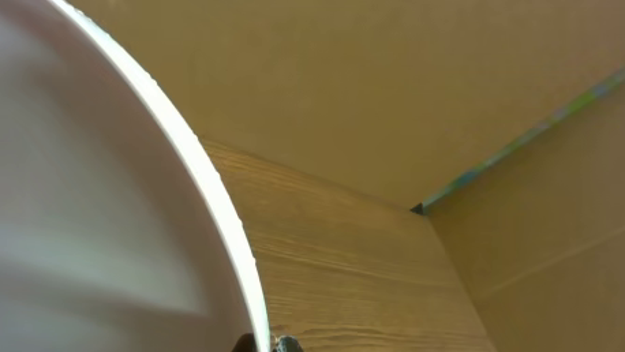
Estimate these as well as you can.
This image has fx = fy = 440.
What is the distance between the camera and the spot at pixel (610, 163)? 74.3 cm
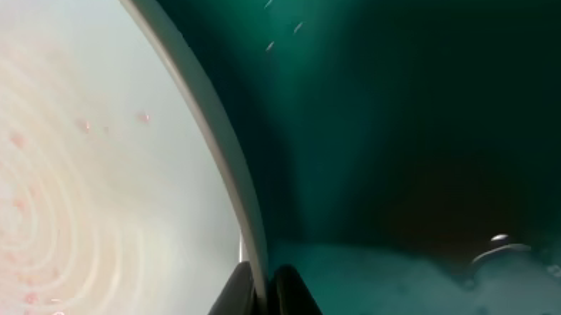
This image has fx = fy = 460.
What is the distance between the camera and the spot at pixel (476, 138)? 8.9 cm
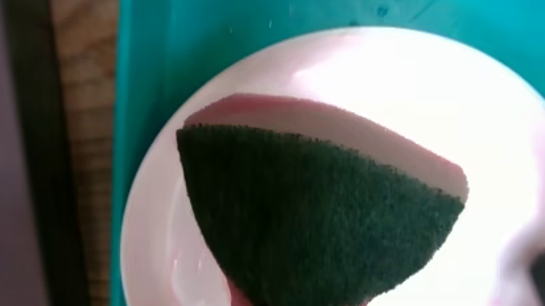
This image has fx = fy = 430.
What is the distance between the camera and the spot at pixel (86, 277)? 19.5 cm
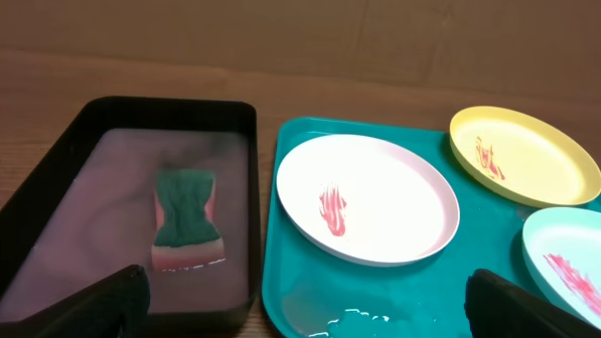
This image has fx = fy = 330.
What is the distance between the camera and the spot at pixel (179, 100)? 38.9 cm
